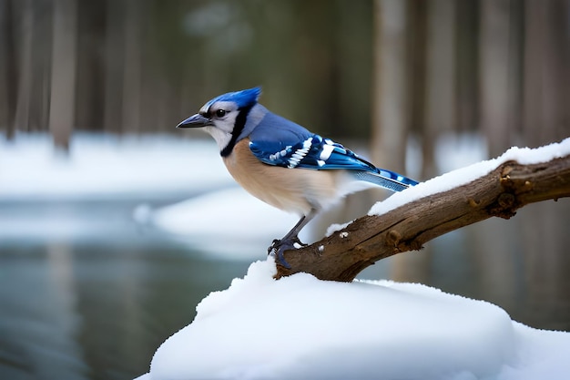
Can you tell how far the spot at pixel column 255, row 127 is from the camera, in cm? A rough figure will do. About 105 cm.
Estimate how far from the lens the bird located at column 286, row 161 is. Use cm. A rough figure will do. The depth is 102 cm.
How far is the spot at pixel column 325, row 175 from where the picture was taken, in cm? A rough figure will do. I'd say 104 cm.
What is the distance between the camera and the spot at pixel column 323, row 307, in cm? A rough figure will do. 97 cm.
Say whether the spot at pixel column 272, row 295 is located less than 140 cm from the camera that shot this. yes
